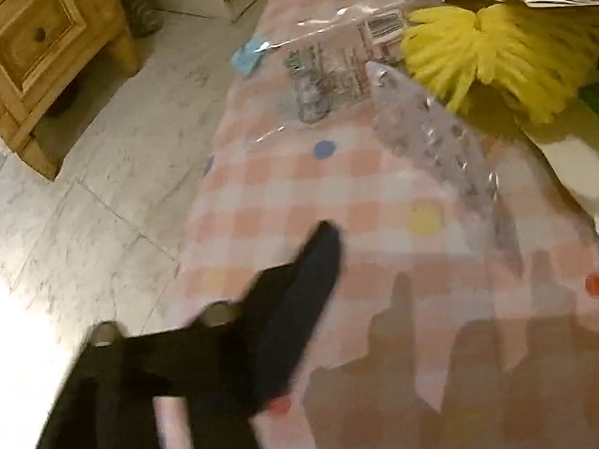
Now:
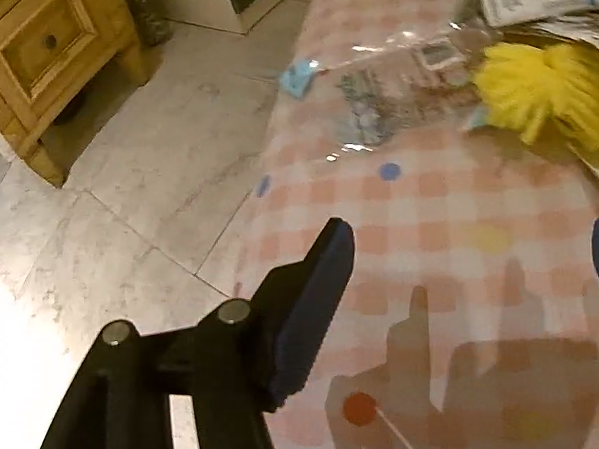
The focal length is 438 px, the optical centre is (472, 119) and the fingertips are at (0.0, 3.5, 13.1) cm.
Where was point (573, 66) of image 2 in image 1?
[504, 27]
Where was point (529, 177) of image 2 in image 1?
[467, 153]
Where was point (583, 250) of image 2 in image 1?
[528, 237]
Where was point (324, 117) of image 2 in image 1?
[268, 94]
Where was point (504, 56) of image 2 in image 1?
[428, 18]
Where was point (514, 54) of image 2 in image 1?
[439, 16]
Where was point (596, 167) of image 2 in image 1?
[541, 143]
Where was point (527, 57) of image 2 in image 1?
[454, 19]
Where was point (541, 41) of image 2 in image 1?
[474, 3]
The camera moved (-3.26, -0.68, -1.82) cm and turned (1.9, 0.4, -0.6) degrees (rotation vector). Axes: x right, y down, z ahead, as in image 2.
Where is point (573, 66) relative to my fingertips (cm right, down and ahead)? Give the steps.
Same point in image 1: (504, 27)
Lens distortion: small
Corrected for the turn = (504, 27) rotated by (-1.9, -0.4, 0.6) degrees = (502, 42)
Shift in x = 502 - 573 = -71 px
Pixels from centre = 502 - 472 = 30 px
Depth = (focal length * move right - pixels from centre * move ahead) / shift = (438 * (-3.26) - 30 * (-1.82)) / (-71) = (-1427.88 - (-54.6)) / (-71) = -1373.28 / (-71) = 19.3 cm
Right of the camera = (x - centre x) * depth / focal length = (573 - 472) * 19.3 / 438 = 4.5 cm
Down from the camera = (y - centre y) * depth / focal length = (66 - 119) * 19.3 / 438 = -2.3 cm
From the fingertips = (right, down, depth) - fingertips = (4.5, -2.3, 19.3) - (0.0, 3.5, 13.1) = (4.5, -5.8, 6.2) cm
Would closing now pinch that exact spot? no
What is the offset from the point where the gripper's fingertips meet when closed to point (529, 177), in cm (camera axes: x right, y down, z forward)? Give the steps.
Same point in image 1: (467, 153)
Lens distortion: small
Corrected for the turn = (467, 153) rotated by (-1.9, -0.4, 0.6) degrees = (463, 168)
Shift in x = 463 - 529 = -66 px
Pixels from centre = 463 - 472 = -9 px
Depth = (focal length * move right - pixels from centre * move ahead) / shift = (438 * (-3.26) - (-9) * (-1.82)) / (-66) = (-1427.88 - 16.38) / (-66) = -1444.26 / (-66) = 21.9 cm
Right of the camera = (x - centre x) * depth / focal length = (529 - 472) * 21.9 / 438 = 2.9 cm
Down from the camera = (y - centre y) * depth / focal length = (177 - 119) * 21.9 / 438 = 2.9 cm
From the fingertips = (right, down, depth) - fingertips = (2.9, 2.9, 21.9) - (0.0, 3.5, 13.1) = (2.9, -0.6, 8.8) cm
Would closing now pinch that exact spot? no
